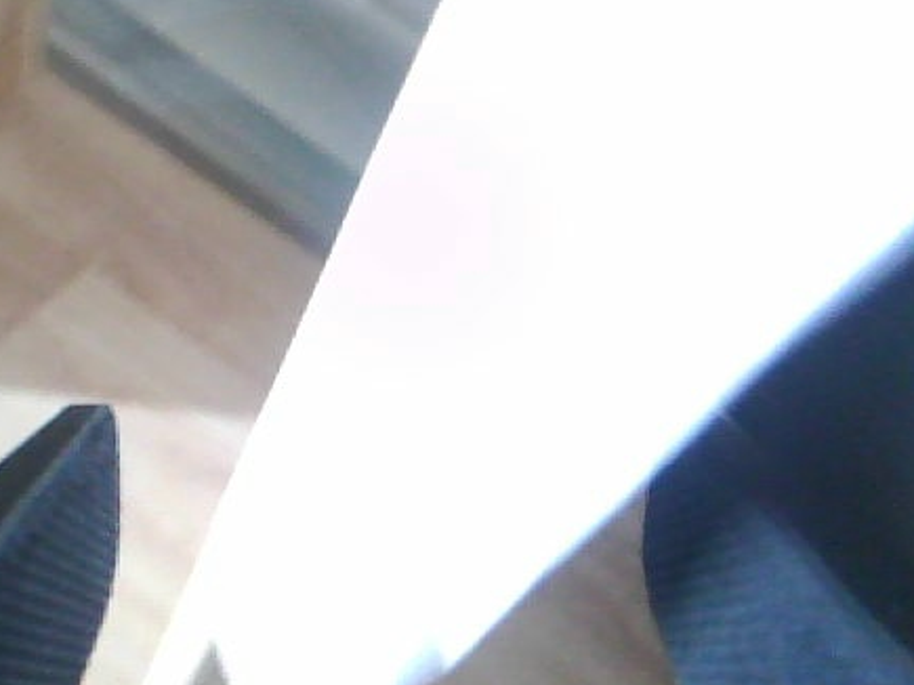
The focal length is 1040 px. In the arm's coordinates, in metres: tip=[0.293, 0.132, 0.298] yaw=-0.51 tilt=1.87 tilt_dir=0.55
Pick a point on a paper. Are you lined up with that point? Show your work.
Paper: at (662, 171)
Where the gripper would land if lowered straight down: (418, 501)
Gap right in the picture ≈ 0.032 m
Gap up in the picture ≈ -0.046 m (as if seen from straight overhead; perspective puts the point's pixel above the landing spot)
Picture right, in the arm's axes = (cos(yaw), sin(yaw)) = (cos(-0.51), sin(-0.51)) = (0.873, -0.488)
Picture up, in the arm's axes = (-sin(yaw), cos(yaw)) = (0.488, 0.873)
Move = gap right × picture right + gap up × picture up = 0.032 × (0.873, -0.488) + (-0.046) × (0.488, 0.873) = (0.005, -0.056) m
Goal = tip + move = (0.293, 0.132) + (0.005, -0.056) = (0.298, 0.076) m
Length of the move = √(0.005² + (-0.056)²) = 0.056 m
Lined up (within 0.02 m)? 0.056 ≥ 0.02, so no
